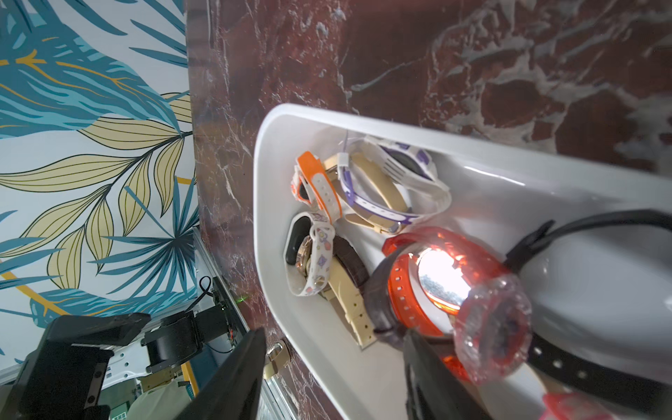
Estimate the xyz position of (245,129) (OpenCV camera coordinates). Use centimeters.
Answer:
(-12.2, -10.3, 34.0)

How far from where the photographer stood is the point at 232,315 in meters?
0.52

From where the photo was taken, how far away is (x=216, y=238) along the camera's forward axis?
0.55m

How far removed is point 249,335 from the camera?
0.09 metres

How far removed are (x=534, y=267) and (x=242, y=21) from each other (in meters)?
0.36

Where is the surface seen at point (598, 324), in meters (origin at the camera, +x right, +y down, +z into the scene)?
(0.113, 0.047, 0.099)

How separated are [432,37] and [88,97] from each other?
0.66 metres

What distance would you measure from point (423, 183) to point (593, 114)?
6.9 cm

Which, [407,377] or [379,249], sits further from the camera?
[379,249]

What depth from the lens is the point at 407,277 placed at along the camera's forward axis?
15.4 cm

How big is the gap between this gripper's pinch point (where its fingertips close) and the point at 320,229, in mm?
84

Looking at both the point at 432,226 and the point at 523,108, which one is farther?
the point at 432,226

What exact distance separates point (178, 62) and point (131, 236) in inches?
17.27

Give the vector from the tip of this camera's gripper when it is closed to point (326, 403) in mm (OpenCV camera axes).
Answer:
(-5, 182, 204)

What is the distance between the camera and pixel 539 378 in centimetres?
10.4

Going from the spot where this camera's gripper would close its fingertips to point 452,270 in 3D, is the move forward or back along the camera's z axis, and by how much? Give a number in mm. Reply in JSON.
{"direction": "forward", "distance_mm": 40}

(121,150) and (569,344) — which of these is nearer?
(569,344)

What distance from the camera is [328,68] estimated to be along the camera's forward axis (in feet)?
0.65

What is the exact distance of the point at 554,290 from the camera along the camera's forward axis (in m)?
0.11

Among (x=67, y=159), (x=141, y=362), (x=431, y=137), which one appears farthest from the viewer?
(x=67, y=159)

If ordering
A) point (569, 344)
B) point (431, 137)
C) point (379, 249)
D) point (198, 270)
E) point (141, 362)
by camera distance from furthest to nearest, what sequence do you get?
point (198, 270), point (141, 362), point (379, 249), point (569, 344), point (431, 137)

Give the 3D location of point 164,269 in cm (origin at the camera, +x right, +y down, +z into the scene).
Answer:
(-51.5, 18.4, 73.5)

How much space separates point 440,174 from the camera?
0.14 m

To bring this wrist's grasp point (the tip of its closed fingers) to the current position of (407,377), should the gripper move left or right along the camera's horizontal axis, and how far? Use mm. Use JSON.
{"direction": "right", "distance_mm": 29}

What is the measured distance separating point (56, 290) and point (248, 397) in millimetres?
824

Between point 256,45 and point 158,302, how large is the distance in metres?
0.83

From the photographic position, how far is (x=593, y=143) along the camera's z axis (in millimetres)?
95
